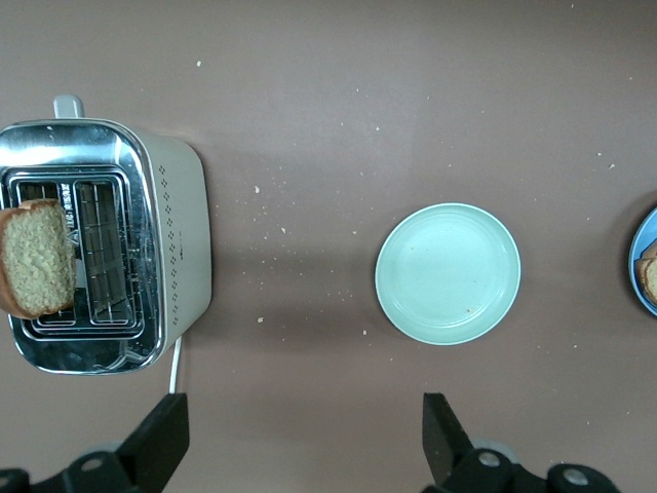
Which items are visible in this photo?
Toaster, bread, two plates, crumbs, gripper jaws
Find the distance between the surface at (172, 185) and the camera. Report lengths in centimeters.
41.6 centimetres
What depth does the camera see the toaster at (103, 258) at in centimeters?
39.1 centimetres
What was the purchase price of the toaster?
The photo cannot show that.
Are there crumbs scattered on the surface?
Yes, small pale crumbs are scattered across it.
